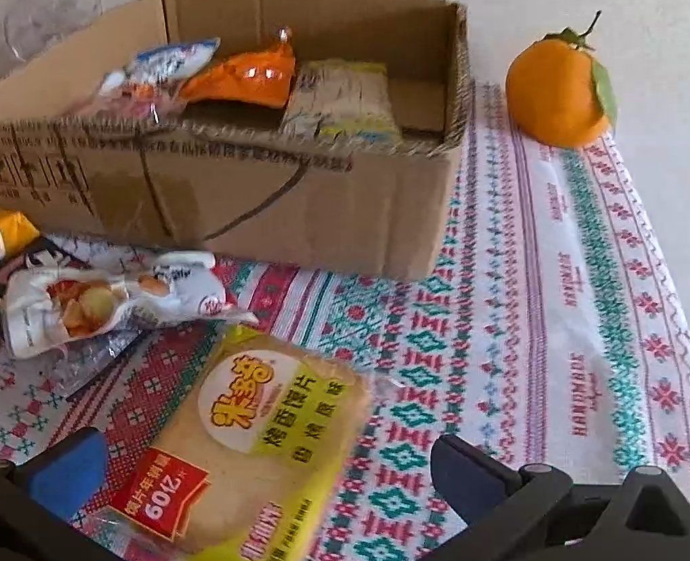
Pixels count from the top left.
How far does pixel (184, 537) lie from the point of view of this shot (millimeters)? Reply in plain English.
Along the camera's viewing axis, pixel (184, 537) is 118 mm out.

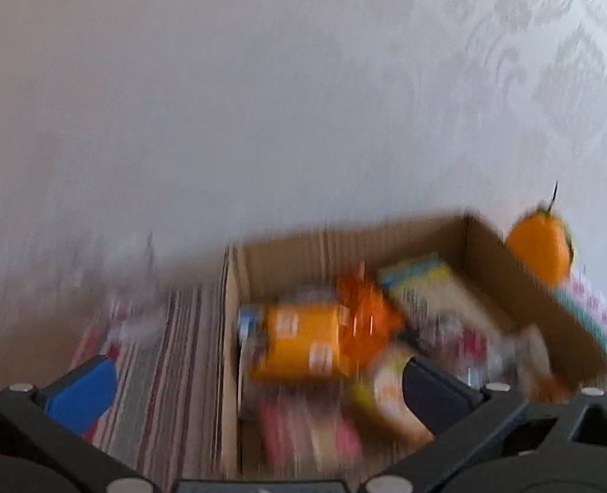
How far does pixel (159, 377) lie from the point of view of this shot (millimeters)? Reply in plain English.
Along the camera's viewing axis, pixel (159, 377) is 350 mm out.

